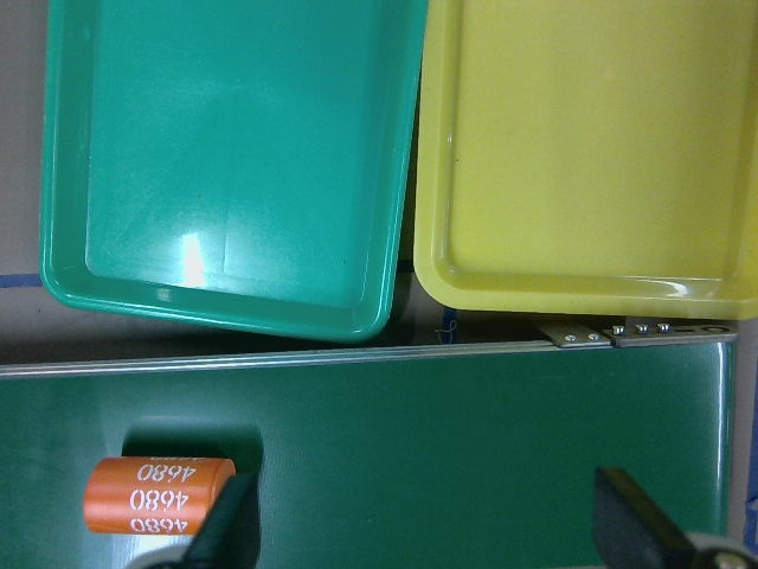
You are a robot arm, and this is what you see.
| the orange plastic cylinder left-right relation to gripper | Left |
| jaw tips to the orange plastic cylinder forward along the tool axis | 6.4 inches |
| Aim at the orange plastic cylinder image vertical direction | Down |
